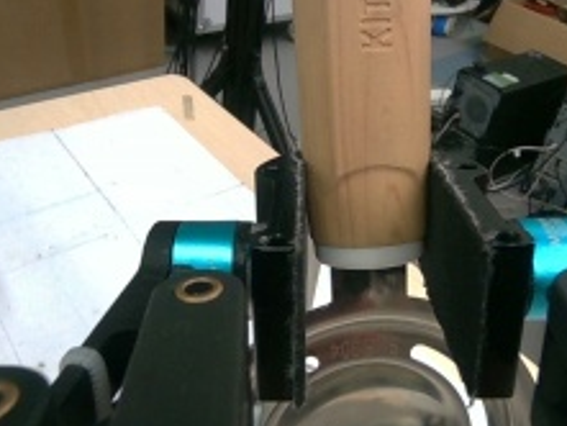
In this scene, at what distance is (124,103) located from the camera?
727mm

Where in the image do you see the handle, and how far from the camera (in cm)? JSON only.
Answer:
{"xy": [368, 39], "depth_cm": 7.9}

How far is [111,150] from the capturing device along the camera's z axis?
0.619m

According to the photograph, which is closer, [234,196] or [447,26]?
[234,196]

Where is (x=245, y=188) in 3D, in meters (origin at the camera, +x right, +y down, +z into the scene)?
(-0.040, -0.026, 0.591)

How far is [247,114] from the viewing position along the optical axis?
153.9 centimetres

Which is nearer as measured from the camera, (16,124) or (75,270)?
(75,270)

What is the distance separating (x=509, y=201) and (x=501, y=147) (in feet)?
0.629

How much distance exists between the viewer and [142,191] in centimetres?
57.0

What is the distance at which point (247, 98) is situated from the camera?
4.971ft

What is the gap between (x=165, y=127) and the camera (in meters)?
0.667

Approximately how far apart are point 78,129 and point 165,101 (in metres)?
0.136

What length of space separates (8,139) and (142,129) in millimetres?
142

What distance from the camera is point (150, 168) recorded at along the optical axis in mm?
602

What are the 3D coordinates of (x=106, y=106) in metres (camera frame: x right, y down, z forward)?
(-0.226, -0.137, 0.718)

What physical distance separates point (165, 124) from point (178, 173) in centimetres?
10.0

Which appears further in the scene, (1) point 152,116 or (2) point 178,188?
(1) point 152,116

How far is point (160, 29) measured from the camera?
2.033 metres
